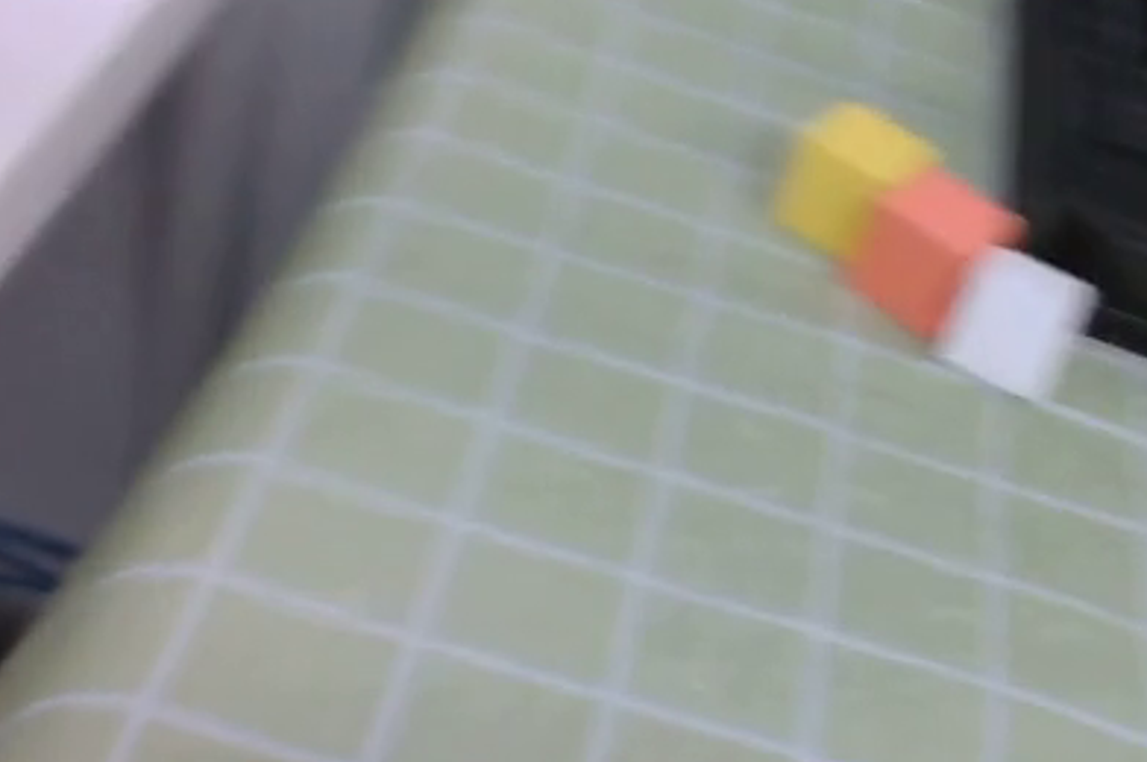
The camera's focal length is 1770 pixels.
Q1. Would the orange block @ 934,227 be cut away before the middle if you cropped the photo bit by bit from its left side?
A1. no

Q2. Would the test x > width / 2 evaluate to true for the white cube @ 1019,315?
A2. yes

